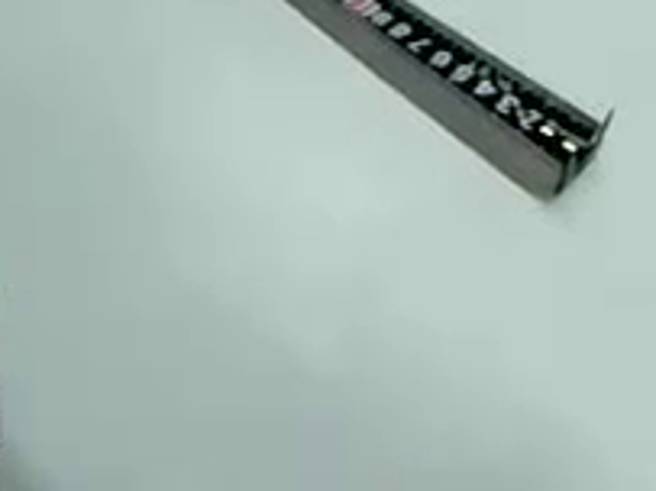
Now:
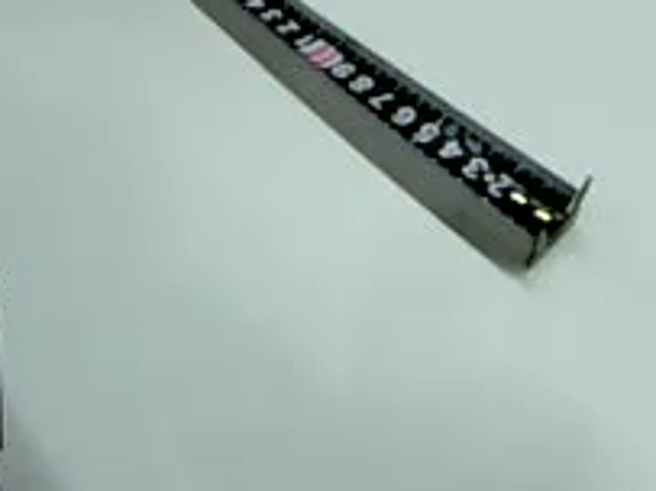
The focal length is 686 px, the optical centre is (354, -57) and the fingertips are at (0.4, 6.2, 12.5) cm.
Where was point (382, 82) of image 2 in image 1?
[419, 29]
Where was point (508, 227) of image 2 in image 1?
[539, 157]
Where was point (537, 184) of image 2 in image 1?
[564, 118]
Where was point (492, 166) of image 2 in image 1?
[523, 103]
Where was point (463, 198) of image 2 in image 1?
[498, 132]
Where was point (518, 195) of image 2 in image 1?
[547, 128]
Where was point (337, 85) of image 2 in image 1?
[378, 32]
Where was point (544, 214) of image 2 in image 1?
[571, 145]
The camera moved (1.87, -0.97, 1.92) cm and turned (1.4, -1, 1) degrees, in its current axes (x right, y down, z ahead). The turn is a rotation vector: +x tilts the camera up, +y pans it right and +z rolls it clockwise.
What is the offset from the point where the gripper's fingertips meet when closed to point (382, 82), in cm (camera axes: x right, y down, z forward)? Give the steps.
Match in image 1: (419, 29)
Lens distortion: small
Without the rotation = (419, 29) rotated by (-1.4, 1, -1) degrees = (433, 45)
Parallax in x = 433 - 382 = 51 px
Pixels from centre = 433 - 354 = 79 px
Depth = (focal length × move right - pixels from centre × move ahead) / parallax = (686 × 1.87 - 79 × 1.92) / 51 = (1282.82 - 151.68) / 51 = 1131.14 / 51 = 22.2 cm
Right of the camera = (x - centre x) × depth / focal length = (382 - 354) × 22.2 / 686 = 0.9 cm
Down from the camera = (y - centre y) × depth / focal length = (82 - (-57)) × 22.2 / 686 = 4.5 cm
From the fingertips = (right, down, depth) - fingertips = (0.9, 4.5, 22.2) - (0.4, 6.2, 12.5) = (0.5, -1.7, 9.7) cm
Would the fingertips close on that exact spot? no
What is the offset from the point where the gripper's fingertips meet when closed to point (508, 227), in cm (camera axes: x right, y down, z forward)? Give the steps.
Match in image 1: (539, 157)
Lens distortion: too large to triangulate
Estimated depth ≈ 17.6 cm
Right of the camera ≈ 4.3 cm
Down from the camera ≈ 7.9 cm
From the fingertips = (right, down, depth) - fingertips = (4.3, 7.9, 17.6) - (0.4, 6.2, 12.5) = (3.9, 1.7, 5.1) cm
Would the fingertips close on that exact spot? no
